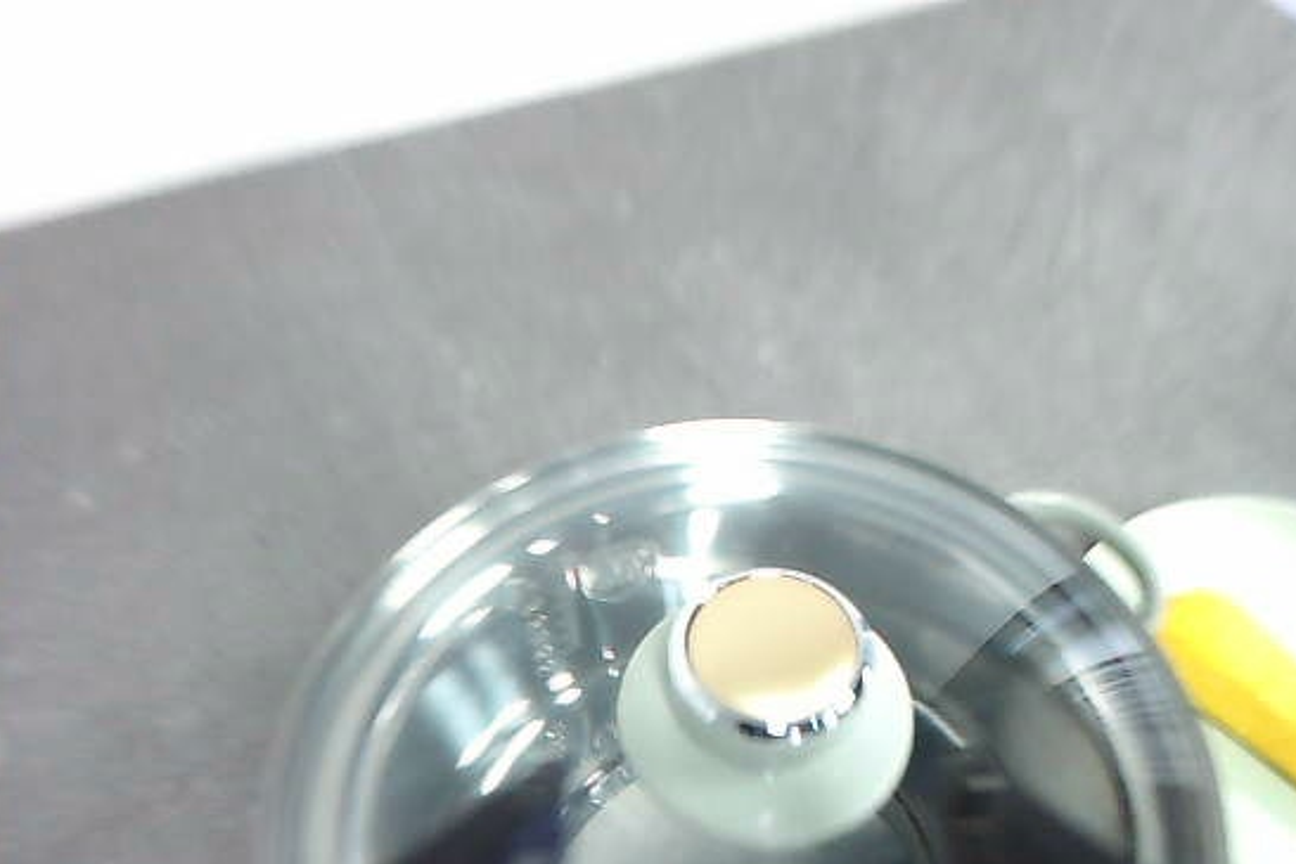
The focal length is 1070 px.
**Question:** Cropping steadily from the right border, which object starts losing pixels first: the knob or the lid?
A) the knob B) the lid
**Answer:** A

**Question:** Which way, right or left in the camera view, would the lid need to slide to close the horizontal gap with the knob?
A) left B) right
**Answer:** B

